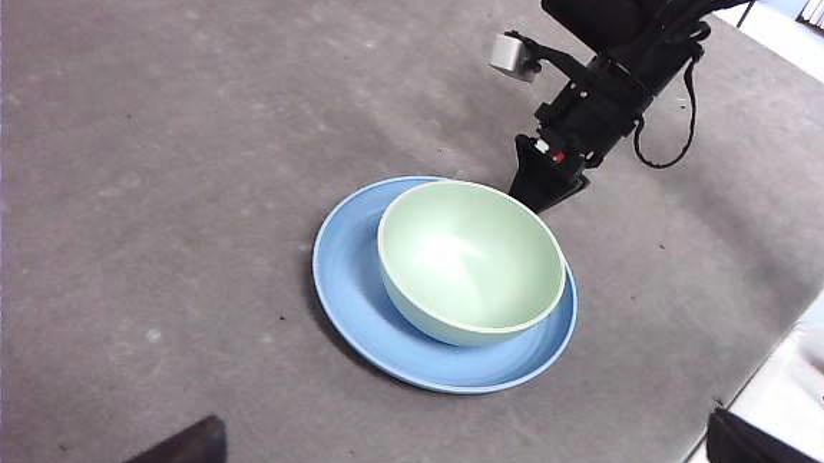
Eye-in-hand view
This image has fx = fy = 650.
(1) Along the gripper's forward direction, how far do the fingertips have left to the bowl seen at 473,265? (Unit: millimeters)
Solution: Roughly 379 millimeters.
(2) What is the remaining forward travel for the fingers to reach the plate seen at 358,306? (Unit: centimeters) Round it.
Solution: Roughly 32 centimeters.
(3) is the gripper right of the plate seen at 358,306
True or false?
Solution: True.
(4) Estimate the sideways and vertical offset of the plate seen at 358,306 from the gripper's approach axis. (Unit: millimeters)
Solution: 80 millimeters left / 113 millimeters down.
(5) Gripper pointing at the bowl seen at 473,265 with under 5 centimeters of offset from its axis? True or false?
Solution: False.
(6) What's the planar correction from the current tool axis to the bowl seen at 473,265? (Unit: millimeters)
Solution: 2 millimeters right / 102 millimeters down.
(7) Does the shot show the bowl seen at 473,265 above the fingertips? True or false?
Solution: True.
